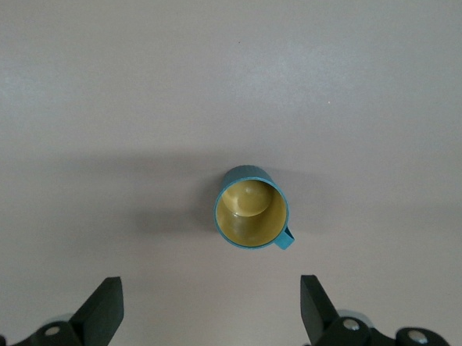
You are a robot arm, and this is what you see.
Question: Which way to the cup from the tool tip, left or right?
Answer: right

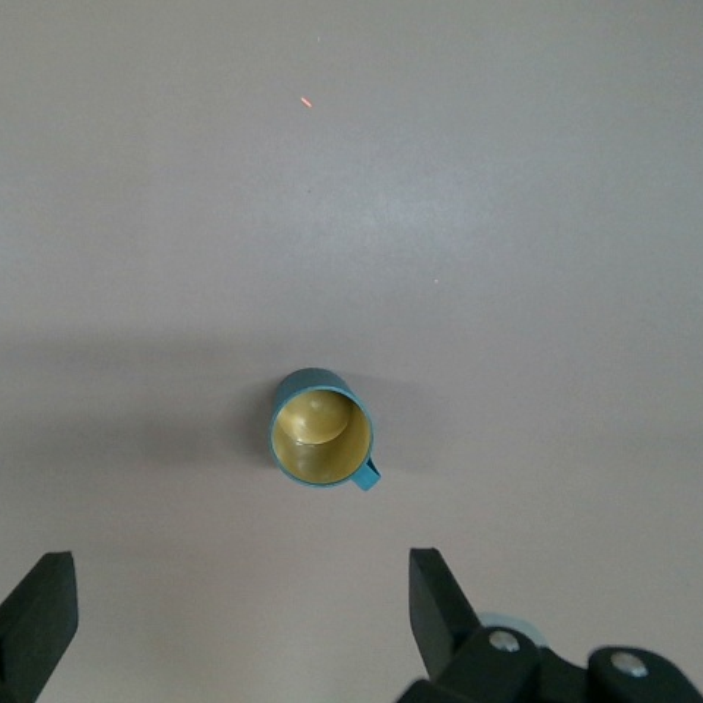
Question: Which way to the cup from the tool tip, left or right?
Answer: right

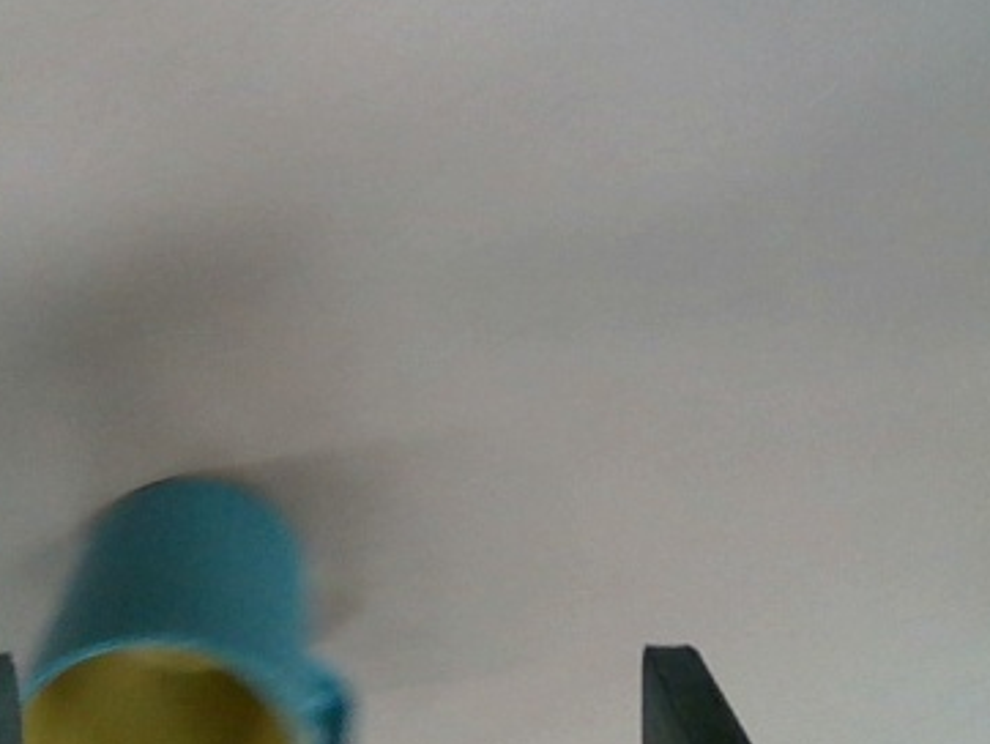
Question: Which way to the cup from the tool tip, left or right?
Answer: left

